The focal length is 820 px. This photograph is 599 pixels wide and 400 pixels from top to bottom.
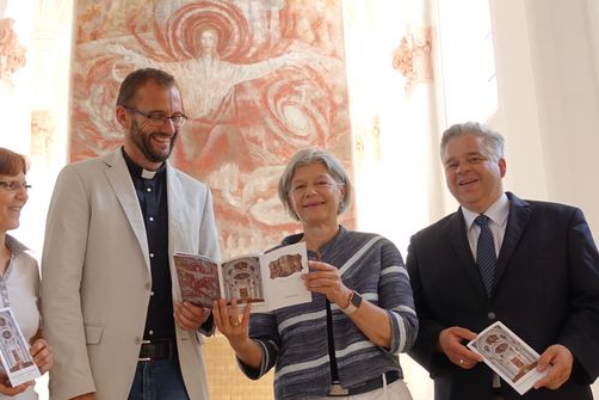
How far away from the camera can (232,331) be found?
262 centimetres

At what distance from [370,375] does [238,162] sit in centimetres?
1402

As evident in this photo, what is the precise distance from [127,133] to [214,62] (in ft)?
47.5

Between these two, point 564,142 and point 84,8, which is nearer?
point 564,142

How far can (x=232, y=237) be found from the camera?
1609 centimetres

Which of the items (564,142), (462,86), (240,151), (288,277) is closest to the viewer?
(288,277)

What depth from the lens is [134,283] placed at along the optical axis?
8.86 feet

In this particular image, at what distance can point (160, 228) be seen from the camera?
289 cm

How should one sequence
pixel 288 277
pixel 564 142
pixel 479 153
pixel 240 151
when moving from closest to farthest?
1. pixel 288 277
2. pixel 479 153
3. pixel 564 142
4. pixel 240 151

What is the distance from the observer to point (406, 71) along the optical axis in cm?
1509

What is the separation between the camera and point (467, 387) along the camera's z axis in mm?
2988

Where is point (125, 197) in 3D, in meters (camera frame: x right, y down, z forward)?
(-0.61, -0.01, 2.81)

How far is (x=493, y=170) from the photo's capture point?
10.5 ft

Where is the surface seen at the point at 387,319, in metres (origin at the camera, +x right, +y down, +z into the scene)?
(0.28, 0.39, 2.68)

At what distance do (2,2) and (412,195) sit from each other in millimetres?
8097

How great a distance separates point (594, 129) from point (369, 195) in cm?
855

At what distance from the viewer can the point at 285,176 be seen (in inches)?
115

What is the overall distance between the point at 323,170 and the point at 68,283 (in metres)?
0.95

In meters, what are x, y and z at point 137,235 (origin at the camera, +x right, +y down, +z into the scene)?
(-0.56, 0.12, 2.76)

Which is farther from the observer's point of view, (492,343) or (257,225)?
(257,225)

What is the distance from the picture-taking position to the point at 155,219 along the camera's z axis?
114 inches

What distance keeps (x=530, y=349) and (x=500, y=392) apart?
33 cm

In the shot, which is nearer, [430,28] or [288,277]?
[288,277]
